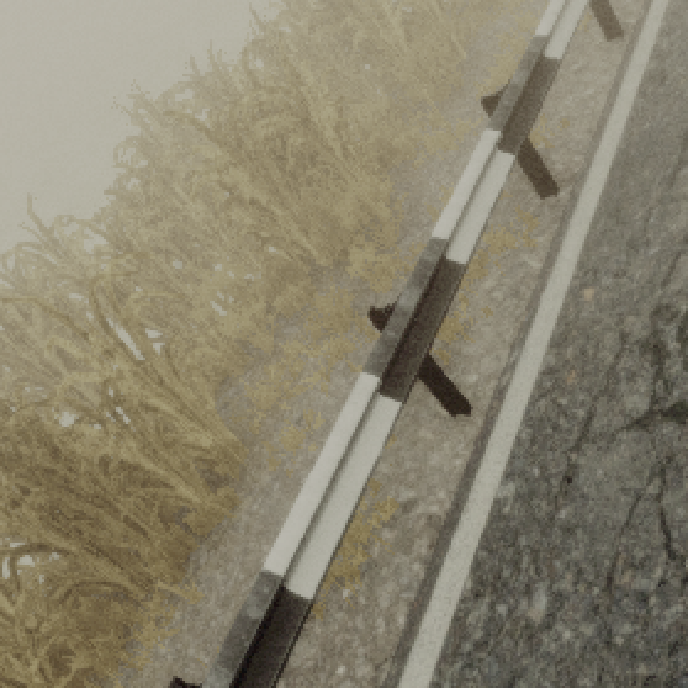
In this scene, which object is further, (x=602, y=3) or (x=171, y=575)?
(x=602, y=3)

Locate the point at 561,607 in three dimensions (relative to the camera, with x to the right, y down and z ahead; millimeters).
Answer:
(880, 1052, 3360)

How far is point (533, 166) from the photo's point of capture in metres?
5.47

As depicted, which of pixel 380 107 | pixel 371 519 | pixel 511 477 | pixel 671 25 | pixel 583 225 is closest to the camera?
pixel 511 477

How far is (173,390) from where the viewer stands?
17.9 feet

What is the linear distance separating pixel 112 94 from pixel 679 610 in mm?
27178

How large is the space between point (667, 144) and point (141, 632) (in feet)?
15.0

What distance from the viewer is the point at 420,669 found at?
3616 millimetres

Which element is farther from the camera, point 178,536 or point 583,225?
point 178,536

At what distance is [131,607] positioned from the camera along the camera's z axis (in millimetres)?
5367

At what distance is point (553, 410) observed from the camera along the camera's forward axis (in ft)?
13.5

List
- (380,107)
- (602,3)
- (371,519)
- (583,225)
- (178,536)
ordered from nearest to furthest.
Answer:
1. (371,519)
2. (583,225)
3. (178,536)
4. (602,3)
5. (380,107)

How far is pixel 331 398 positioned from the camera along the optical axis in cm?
566

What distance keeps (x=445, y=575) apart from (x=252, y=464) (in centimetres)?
216

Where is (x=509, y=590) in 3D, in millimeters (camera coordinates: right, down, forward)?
(715, 1050, 3579)

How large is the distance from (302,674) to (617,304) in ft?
8.33

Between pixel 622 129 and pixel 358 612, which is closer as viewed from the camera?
pixel 358 612

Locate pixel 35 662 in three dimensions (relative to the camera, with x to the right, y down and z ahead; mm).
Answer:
(-1703, 1722, 4510)

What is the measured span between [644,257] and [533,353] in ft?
2.67

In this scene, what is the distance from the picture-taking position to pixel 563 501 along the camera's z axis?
3693 mm

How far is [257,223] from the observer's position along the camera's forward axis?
6835mm

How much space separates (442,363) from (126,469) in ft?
7.04

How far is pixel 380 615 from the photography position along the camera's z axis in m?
4.10
